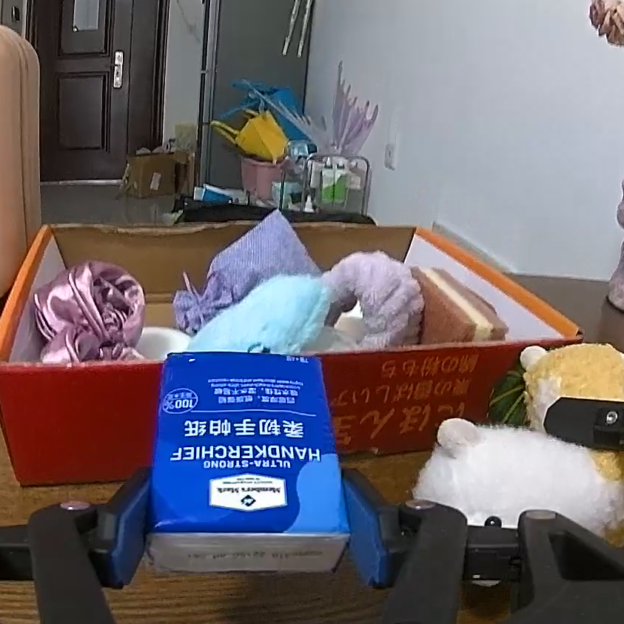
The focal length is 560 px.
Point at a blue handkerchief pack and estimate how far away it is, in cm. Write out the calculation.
Location: (246, 443)
Opposite edges: (154, 462), (337, 462)
Size in pixels = 337 − 154 = 183 px
Real size ≈ 4.8 cm
Depth = focal length × real size ÷ size in pixels = 560 × 4.8 ÷ 183 = 14.7 cm
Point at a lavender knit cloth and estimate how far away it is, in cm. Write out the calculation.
Location: (254, 261)
Opposite edges: (172, 301), (300, 240)
Size in pixels = √((300 − 172)² + (301 − 240)²) = 142 px
Real size ≈ 11.3 cm
Depth = focal length × real size ÷ size in pixels = 560 × 11.3 ÷ 142 = 44.6 cm
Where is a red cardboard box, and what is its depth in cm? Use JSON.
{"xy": [86, 419], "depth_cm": 24.1}
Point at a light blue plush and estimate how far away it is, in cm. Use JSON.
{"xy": [261, 320], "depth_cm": 26.1}
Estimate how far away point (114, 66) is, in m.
4.120
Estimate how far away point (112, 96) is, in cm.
424.0
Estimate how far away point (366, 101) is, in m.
1.988
